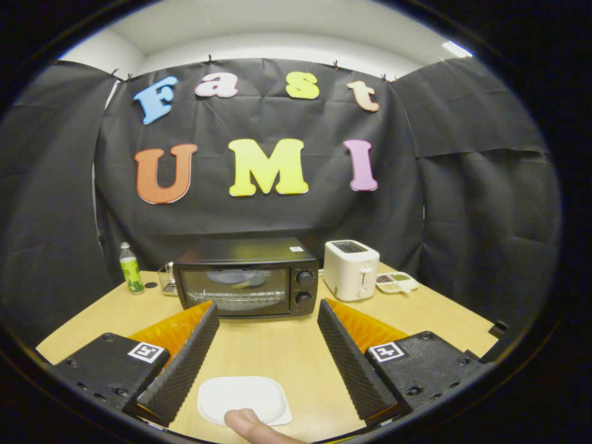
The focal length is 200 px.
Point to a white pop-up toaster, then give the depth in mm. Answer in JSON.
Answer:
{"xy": [351, 269], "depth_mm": 518}

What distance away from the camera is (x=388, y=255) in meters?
0.995

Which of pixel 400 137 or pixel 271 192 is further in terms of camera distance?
pixel 400 137

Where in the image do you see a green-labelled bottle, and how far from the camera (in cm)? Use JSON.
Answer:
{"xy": [131, 268], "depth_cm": 45.5}

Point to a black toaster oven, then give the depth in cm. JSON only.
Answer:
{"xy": [247, 277], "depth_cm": 38.4}

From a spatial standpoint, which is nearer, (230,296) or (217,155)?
(230,296)

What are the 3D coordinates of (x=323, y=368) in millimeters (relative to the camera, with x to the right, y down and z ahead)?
(69, 328, 281)

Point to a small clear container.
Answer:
(168,279)

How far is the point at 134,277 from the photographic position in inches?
18.08

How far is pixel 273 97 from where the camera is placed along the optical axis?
0.832 metres

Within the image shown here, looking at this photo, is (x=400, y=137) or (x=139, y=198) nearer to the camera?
(x=139, y=198)

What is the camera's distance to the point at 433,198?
2.944 ft

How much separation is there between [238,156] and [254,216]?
1.036 feet

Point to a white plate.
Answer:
[243,398]

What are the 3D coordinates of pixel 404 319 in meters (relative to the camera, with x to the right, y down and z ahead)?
(0.318, 0.304, 0.426)

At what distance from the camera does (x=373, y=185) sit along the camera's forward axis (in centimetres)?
92.6

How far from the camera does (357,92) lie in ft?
2.952

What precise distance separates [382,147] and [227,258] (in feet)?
3.191

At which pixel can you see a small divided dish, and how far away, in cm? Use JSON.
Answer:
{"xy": [396, 282], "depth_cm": 60.8}

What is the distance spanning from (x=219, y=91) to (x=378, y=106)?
0.921 metres

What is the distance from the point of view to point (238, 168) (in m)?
0.817

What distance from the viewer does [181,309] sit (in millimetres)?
448

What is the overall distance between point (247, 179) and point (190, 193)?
0.262 m
